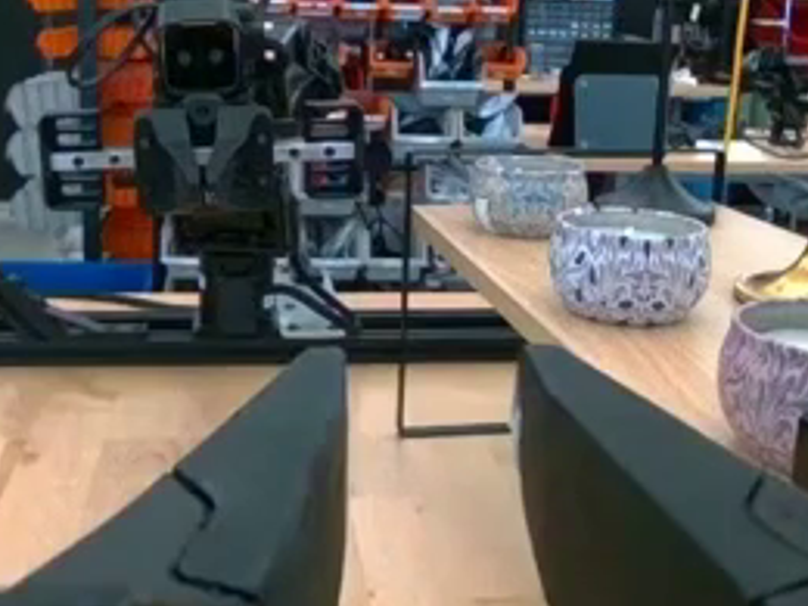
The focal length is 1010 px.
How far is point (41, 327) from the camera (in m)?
0.733
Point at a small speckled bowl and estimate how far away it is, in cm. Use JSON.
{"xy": [529, 188], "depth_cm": 51.3}
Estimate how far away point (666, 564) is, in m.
0.068
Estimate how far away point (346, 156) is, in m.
0.640
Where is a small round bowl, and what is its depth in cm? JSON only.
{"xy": [626, 253], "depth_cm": 37.2}
